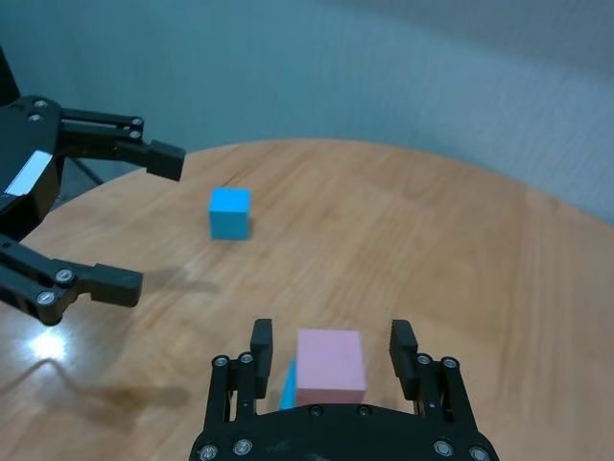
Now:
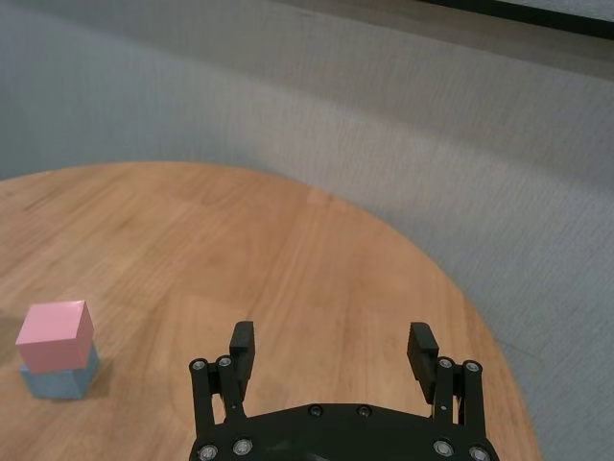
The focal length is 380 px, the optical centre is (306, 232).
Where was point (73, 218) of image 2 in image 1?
[271, 201]
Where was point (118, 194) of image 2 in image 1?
[311, 176]
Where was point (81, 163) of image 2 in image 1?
[235, 134]
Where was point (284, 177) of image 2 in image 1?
[489, 170]
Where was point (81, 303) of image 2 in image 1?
[356, 335]
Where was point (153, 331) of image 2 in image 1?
hidden
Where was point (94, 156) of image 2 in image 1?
[251, 127]
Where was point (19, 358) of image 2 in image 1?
hidden
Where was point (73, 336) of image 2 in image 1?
[363, 387]
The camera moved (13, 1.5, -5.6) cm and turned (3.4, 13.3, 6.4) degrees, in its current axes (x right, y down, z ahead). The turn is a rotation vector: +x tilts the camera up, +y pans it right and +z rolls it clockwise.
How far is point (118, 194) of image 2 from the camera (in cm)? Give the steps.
Same point in image 1: (311, 176)
Lens distortion: small
With the camera's turn undone = (311, 176) rotated by (-3.4, -13.3, -6.4) degrees = (217, 203)
Parallax in x = 217 - 118 = 99 px
Pixels from centre = 217 - 306 = -89 px
Depth = (focal length × move right - pixels from centre × move ahead) / parallax = (380 × 13 - (-89) × (-5.6)) / 99 = (4940 - 498.4) / 99 = 4441.6 / 99 = 44.9 cm
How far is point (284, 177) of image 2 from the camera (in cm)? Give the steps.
Same point in image 1: (489, 170)
Lens distortion: small
With the camera's turn undone = (489, 170) rotated by (-3.4, -13.3, -6.4) degrees = (383, 183)
Parallax in x = 383 - 284 = 99 px
Pixels from centre = 383 - 306 = 77 px
Depth = (focal length × move right - pixels from centre × move ahead) / parallax = (380 × 13 - 77 × (-5.6)) / 99 = (4940 - (-431.2)) / 99 = 5371.2 / 99 = 54.3 cm
